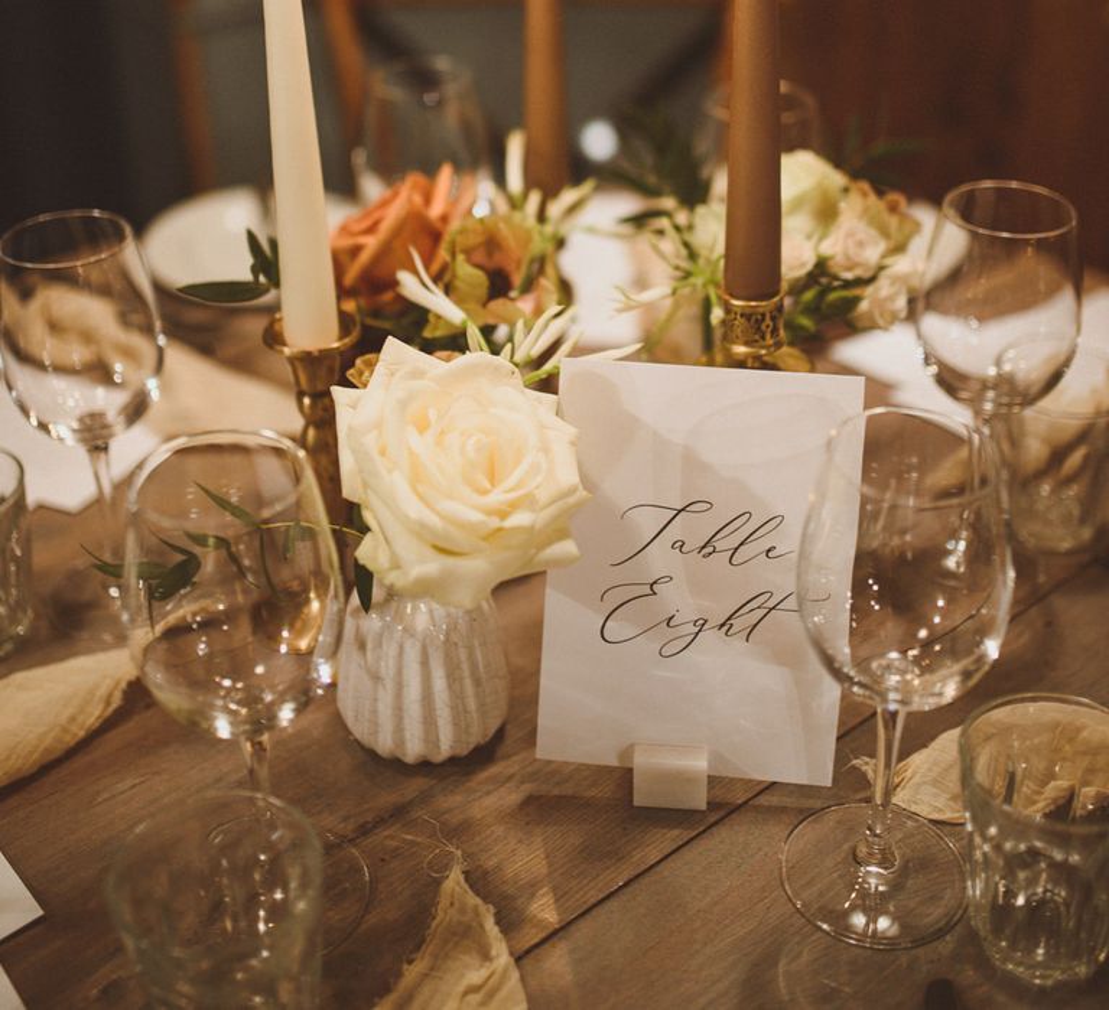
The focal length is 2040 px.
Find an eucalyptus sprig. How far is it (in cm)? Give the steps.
Location: (210, 541)
Endpoints: (94, 564), (363, 536)
Apparent span = sqrt((363 - 94)^2 + (564 - 536)^2) = 270 px
True span: about 11.1 cm
Distance = focal length * true span / apparent span = 2040 * 11.1 / 270 = 83.9 cm
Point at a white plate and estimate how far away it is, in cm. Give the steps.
Location: (215, 237)
Endpoints: (146, 256), (351, 201)
Apparent span = sqrt((351 - 146)^2 + (256 - 201)^2) = 212 px
True span: about 14.3 cm
Distance = focal length * true span / apparent span = 2040 * 14.3 / 212 = 137.6 cm
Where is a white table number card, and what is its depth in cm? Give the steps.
Location: (690, 570)
Endpoints: (682, 743), (699, 368)
Apparent span = sqrt((699 - 682)^2 + (743 - 368)^2) = 375 px
True span: about 16.4 cm
Distance = focal length * true span / apparent span = 2040 * 16.4 / 375 = 89.2 cm
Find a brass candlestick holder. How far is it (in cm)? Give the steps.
Location: (318, 403)
Endpoints: (279, 313), (335, 523)
Apparent span = sqrt((335 - 279)^2 + (523 - 313)^2) = 217 px
True span: about 10.2 cm
Distance = focal length * true span / apparent span = 2040 * 10.2 / 217 = 95.9 cm
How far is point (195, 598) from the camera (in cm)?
85.7
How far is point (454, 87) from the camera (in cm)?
128.7
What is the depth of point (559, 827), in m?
0.893
